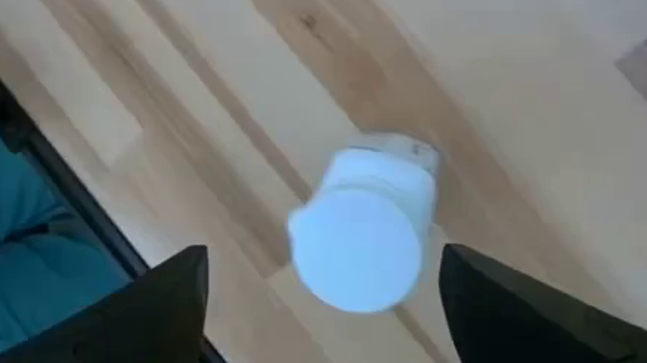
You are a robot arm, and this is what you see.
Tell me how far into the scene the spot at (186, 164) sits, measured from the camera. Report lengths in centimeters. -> Maybe 23.9 cm.
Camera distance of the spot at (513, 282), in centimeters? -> The camera is 8.6 cm from the spot at (513, 282).
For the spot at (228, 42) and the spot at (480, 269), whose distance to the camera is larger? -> The spot at (228, 42).
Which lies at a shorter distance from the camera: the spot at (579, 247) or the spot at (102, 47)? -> Looks like the spot at (579, 247).
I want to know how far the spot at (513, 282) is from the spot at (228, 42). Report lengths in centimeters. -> Close to 17.5 cm.
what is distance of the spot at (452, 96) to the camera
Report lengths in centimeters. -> It's about 20.1 cm away.
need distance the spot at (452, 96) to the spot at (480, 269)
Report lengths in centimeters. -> Somewhere around 12.3 cm.
